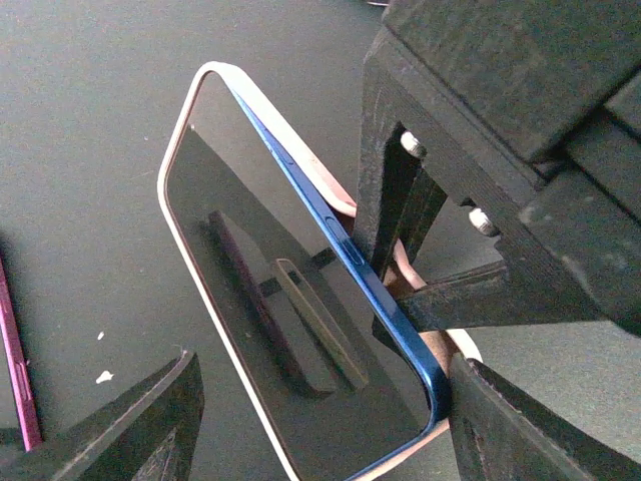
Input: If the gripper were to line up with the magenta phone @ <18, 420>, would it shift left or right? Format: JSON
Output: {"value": "left"}
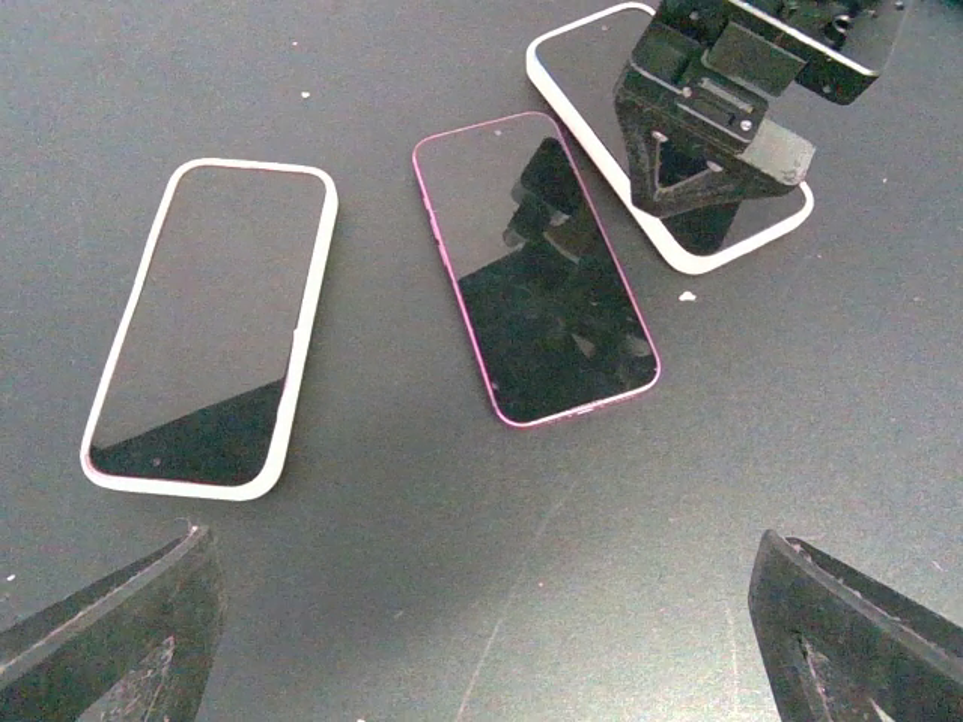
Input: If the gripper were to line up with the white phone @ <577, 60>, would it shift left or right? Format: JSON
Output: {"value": "right"}
